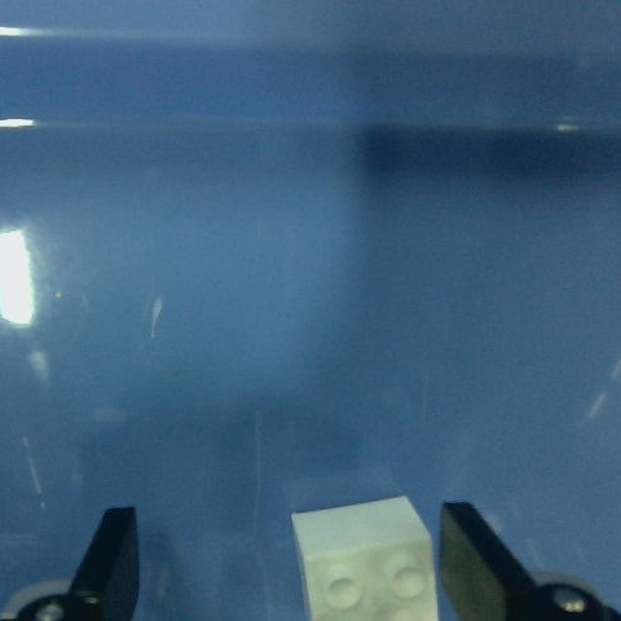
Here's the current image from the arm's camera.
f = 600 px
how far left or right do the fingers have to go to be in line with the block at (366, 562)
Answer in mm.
Right: 19 millimeters
